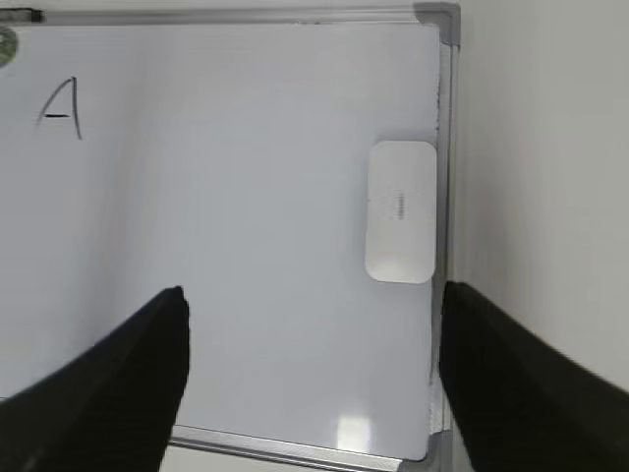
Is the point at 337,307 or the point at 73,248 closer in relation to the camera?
the point at 337,307

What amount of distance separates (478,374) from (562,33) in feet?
1.556

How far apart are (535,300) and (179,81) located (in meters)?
0.413

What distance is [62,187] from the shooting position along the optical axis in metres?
0.515

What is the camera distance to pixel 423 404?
40.2cm

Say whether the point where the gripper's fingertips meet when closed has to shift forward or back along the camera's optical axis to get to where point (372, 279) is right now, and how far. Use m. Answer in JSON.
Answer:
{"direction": "forward", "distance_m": 0.316}

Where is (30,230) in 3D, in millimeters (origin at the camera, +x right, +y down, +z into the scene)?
(-299, 13, 509)

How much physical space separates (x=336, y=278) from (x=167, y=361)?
0.344 meters

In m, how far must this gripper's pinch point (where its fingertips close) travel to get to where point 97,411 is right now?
0.057

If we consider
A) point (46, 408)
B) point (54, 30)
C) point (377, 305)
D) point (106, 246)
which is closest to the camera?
point (46, 408)

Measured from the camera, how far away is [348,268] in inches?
17.46

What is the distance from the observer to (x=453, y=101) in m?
0.467

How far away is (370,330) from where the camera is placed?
426 millimetres

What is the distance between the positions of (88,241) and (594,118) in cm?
50.2

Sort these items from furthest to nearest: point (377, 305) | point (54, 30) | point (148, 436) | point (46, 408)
1. point (54, 30)
2. point (377, 305)
3. point (148, 436)
4. point (46, 408)

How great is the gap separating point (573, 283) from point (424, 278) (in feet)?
0.406

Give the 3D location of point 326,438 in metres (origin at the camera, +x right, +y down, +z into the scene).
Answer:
(0.008, 0.186, 0.411)

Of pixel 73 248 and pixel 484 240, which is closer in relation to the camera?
pixel 484 240

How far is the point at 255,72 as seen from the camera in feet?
1.671

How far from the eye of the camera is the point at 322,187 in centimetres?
46.7

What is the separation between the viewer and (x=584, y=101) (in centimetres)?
45.0

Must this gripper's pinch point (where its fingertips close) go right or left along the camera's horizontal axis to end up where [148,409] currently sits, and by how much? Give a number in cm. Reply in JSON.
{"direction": "left", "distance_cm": 3.2}

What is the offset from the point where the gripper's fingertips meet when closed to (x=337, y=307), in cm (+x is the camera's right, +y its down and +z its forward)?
(2.0, 5.6, 31.6)

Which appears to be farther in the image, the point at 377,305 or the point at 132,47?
the point at 132,47

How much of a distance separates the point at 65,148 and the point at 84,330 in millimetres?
197

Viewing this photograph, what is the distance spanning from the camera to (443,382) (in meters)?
0.117

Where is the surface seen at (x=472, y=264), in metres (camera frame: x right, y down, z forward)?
(0.138, 0.041, 0.430)
